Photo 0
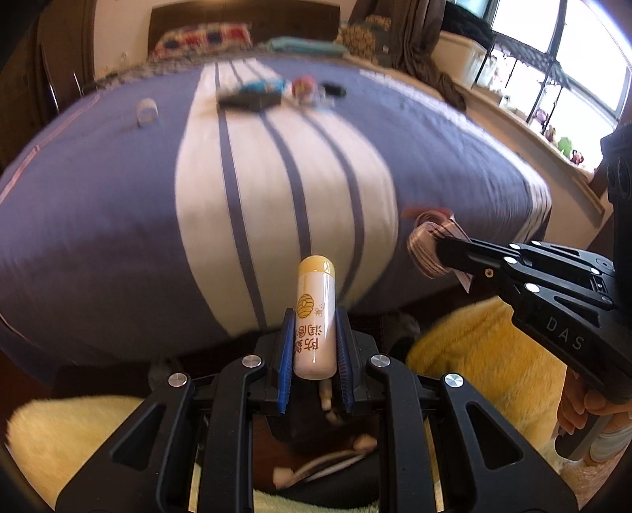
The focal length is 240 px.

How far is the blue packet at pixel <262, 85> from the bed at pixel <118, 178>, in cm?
The actual distance between the blue packet at pixel <262, 85> and the bed at pixel <118, 178> is close to 28 cm.

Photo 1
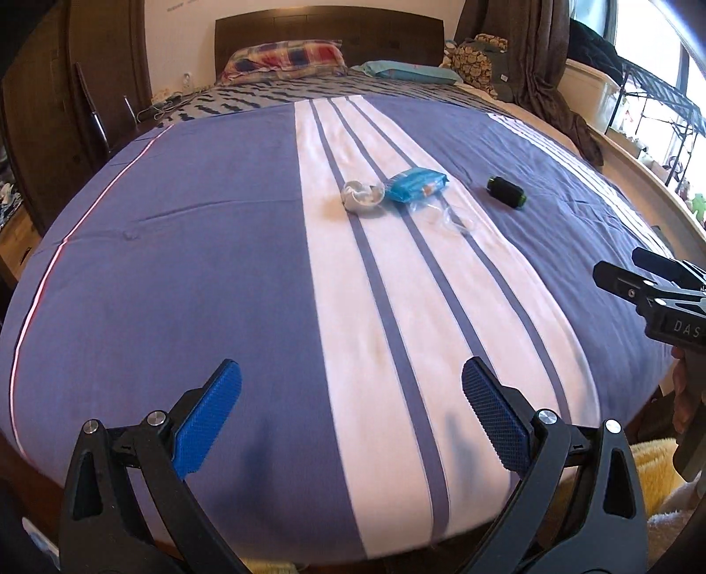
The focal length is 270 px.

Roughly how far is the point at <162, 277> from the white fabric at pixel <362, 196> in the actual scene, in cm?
A straight line from the point at <162, 277> to the white fabric at pixel <362, 196> would be 21 cm long.

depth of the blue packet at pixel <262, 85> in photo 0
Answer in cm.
Seen from the camera, the blue packet at pixel <262, 85> in photo 0 lies at a depth of 32 cm.

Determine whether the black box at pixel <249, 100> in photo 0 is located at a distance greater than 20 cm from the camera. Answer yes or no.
yes

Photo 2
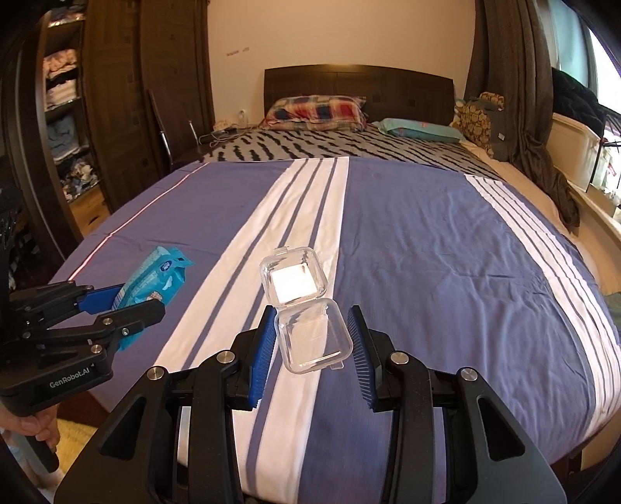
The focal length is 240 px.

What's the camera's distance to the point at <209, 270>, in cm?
Looking through the camera, the point at <209, 270> is about 37 cm away.

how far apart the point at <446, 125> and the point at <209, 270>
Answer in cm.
The distance from the point at <446, 125> to the point at <209, 270> is 187 cm.

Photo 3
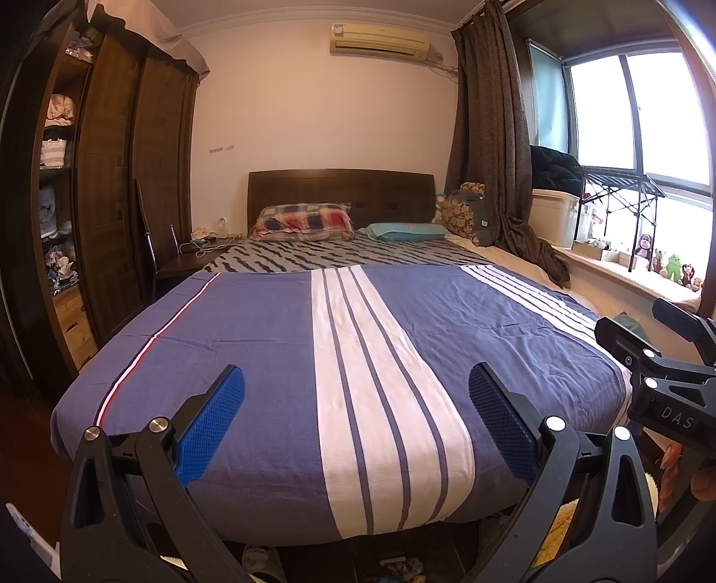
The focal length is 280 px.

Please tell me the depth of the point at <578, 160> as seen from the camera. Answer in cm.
From the viewpoint of this photo, the point at <578, 160> is 150 cm away.

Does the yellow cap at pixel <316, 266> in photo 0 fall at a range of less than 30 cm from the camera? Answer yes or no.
yes

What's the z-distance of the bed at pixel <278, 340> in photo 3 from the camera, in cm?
The depth of the bed at pixel <278, 340> in photo 3 is 56 cm.

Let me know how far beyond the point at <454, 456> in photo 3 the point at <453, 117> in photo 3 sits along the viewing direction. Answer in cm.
From the viewpoint, the point at <453, 117> in photo 3 is farther than the point at <454, 456> in photo 3 by approximately 164 cm.

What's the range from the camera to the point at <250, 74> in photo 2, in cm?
From the lens, the point at <250, 74> in photo 2 is about 152 cm away.

